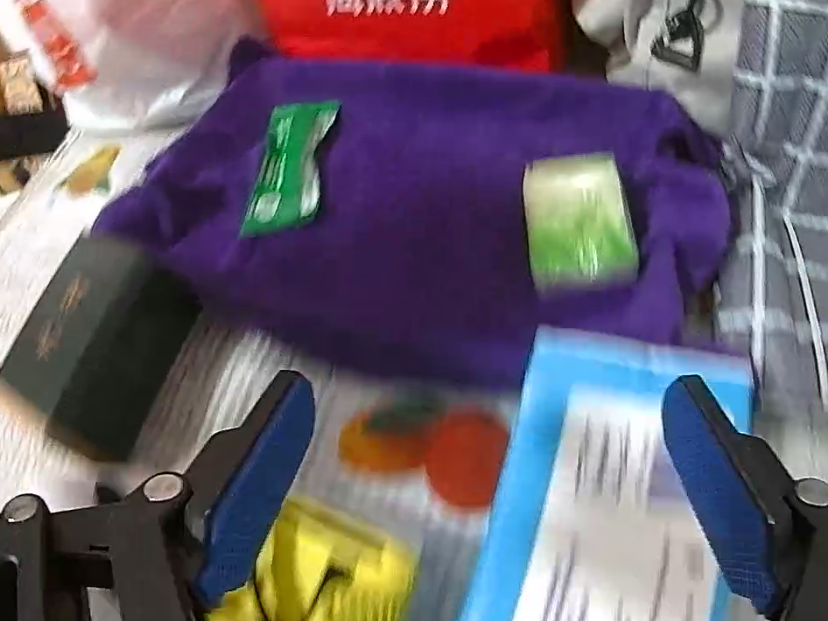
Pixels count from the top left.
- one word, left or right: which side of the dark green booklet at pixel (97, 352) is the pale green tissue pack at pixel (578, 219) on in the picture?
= right
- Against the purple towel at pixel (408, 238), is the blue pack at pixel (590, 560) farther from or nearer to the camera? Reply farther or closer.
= closer
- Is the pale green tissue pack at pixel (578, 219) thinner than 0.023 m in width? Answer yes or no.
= no
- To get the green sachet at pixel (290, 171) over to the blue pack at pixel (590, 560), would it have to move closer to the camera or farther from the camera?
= closer
